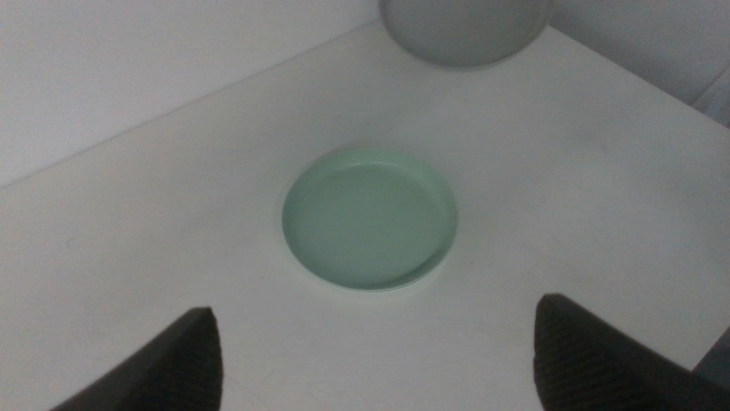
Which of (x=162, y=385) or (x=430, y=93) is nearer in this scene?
(x=162, y=385)

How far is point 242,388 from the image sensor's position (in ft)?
1.49

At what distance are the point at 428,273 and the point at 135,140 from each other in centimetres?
40.6

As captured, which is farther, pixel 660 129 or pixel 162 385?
pixel 660 129

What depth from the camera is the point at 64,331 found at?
1.598ft

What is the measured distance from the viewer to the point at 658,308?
0.50m

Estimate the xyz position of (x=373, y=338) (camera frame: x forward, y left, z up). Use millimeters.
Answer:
(482, -3, -122)

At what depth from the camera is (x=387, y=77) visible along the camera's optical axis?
72.7cm

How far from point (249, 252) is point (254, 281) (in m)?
0.04

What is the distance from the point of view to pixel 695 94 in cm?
79.8

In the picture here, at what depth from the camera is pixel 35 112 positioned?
551 millimetres

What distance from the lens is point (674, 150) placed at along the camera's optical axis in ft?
2.07

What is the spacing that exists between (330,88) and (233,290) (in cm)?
32.7

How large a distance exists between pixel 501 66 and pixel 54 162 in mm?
588

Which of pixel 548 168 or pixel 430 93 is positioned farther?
pixel 430 93

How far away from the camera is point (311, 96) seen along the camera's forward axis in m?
0.70

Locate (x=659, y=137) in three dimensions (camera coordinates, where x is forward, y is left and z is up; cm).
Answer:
(64.4, -35.9, 8.8)
